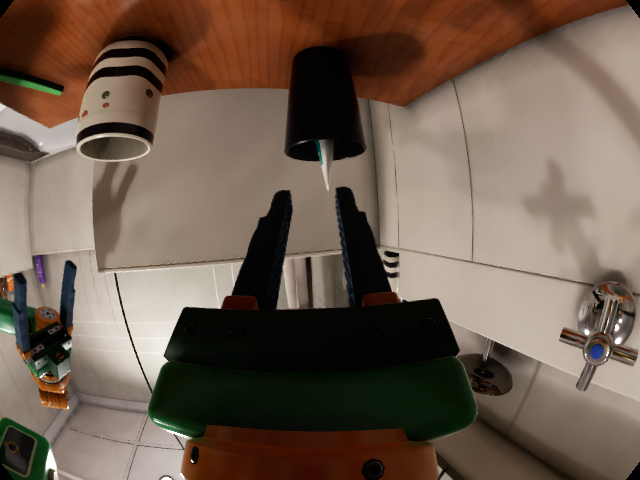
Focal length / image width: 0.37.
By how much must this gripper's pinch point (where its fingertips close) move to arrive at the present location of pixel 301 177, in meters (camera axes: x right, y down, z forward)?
(-0.026, -0.074, 0.212)

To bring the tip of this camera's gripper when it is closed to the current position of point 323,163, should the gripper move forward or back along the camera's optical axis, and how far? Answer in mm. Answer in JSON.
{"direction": "forward", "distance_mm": 29}

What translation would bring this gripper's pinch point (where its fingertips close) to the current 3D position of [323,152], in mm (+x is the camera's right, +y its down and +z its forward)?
(8, -46, 26)

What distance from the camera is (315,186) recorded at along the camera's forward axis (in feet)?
1.27

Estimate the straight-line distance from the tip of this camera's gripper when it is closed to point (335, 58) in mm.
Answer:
143

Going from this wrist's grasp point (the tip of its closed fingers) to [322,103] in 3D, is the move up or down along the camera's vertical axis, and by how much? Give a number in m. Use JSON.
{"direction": "up", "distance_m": 0.084}

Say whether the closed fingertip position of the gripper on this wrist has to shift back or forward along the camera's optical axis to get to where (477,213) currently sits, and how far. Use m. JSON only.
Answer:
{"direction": "forward", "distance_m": 0.054}

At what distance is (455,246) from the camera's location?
0.26 m

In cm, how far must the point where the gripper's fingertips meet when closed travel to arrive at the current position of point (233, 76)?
18.5

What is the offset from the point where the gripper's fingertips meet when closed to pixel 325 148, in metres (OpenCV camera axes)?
(0.009, -0.049, 0.025)

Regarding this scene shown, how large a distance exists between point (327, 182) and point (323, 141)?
0.04 meters

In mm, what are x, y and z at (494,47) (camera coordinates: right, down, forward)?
(173, -190, 128)

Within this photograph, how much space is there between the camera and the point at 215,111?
32.3cm

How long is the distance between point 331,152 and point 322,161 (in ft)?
0.04

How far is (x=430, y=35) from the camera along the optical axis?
140mm

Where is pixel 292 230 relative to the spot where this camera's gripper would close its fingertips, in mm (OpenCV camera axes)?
(-40, 14, 214)

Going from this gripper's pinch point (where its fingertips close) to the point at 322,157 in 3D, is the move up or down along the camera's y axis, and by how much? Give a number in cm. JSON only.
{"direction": "up", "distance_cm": 4.2}

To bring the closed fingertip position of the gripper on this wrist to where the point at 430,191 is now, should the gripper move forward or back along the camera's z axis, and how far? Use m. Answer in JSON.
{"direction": "forward", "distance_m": 0.125}

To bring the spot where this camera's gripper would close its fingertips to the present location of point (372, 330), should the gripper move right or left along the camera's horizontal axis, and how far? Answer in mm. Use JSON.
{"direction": "right", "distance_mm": 18}
